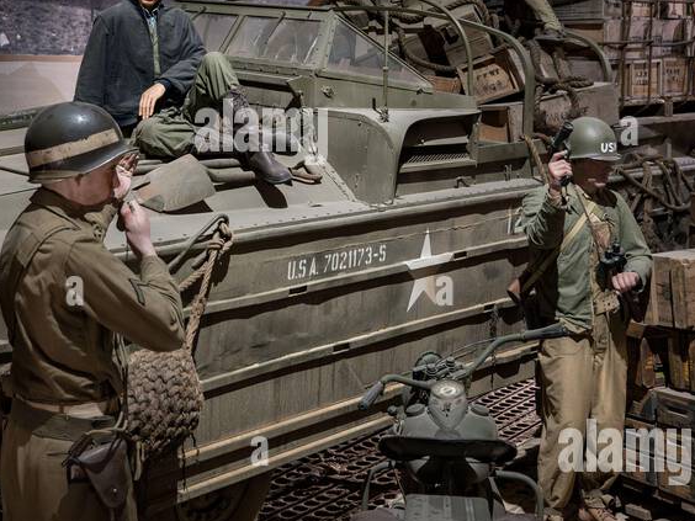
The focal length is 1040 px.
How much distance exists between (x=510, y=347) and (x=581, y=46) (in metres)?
2.60

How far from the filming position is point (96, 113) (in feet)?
9.69

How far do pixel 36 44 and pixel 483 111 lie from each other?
2975 millimetres

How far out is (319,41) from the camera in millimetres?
5892

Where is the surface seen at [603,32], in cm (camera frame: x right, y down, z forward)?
(180, -162, 743)

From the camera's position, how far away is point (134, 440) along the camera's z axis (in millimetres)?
3286

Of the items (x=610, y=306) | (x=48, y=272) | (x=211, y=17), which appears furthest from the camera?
(x=211, y=17)

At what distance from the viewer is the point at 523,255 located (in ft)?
19.7

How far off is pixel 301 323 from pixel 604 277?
150cm

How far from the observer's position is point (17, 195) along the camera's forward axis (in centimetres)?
420

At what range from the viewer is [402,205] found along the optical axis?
5040 mm

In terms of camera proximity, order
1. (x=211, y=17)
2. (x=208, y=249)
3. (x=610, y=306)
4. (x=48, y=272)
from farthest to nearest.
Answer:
(x=211, y=17) > (x=610, y=306) > (x=208, y=249) > (x=48, y=272)

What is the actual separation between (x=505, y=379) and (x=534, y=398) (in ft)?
4.17

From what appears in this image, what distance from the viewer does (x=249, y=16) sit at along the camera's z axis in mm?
6366

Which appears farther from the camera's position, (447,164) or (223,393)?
(447,164)

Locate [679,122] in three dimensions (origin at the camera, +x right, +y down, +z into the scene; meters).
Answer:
(2.41, -1.02, 7.74)

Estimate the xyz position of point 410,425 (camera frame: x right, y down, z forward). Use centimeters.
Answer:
(20, 52, 335)

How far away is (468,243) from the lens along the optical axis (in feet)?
18.2

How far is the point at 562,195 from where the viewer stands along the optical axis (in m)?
4.74

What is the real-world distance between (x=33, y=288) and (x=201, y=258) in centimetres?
123

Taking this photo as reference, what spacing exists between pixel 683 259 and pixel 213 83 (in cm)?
234

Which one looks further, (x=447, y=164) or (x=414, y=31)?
(x=414, y=31)

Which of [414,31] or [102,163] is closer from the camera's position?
[102,163]
